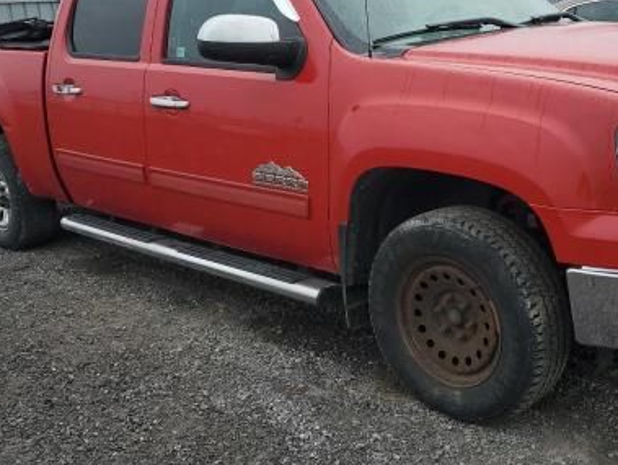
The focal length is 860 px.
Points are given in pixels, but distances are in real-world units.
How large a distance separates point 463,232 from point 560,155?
0.47m

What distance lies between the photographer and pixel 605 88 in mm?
2664

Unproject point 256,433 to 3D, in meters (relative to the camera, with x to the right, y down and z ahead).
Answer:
(-0.20, 0.76, 3.33)

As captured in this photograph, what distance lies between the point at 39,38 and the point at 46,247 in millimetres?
1441

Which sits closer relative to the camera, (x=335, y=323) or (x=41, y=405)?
(x=41, y=405)

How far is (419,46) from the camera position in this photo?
340cm

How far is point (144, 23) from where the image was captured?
4.38m

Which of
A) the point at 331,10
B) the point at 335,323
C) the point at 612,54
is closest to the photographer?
the point at 612,54

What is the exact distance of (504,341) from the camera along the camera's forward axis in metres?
2.99

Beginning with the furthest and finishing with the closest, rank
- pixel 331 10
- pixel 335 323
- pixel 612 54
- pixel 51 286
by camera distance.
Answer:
pixel 51 286 → pixel 335 323 → pixel 331 10 → pixel 612 54

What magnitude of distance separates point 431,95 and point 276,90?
2.66 ft

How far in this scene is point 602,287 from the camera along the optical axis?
2695 millimetres

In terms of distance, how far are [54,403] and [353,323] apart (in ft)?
4.22

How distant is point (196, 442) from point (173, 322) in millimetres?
1330

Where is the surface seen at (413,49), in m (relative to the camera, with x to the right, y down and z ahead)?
(0.41, -0.71, 3.33)

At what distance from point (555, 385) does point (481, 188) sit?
2.69 ft

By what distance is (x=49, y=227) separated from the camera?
6.05 m

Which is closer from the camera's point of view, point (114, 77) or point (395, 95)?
point (395, 95)

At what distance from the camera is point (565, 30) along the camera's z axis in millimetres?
3691

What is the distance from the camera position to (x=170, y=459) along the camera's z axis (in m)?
3.20

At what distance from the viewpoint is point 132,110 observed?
14.4 ft

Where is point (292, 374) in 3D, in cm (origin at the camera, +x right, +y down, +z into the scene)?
(-7, 62, 382)
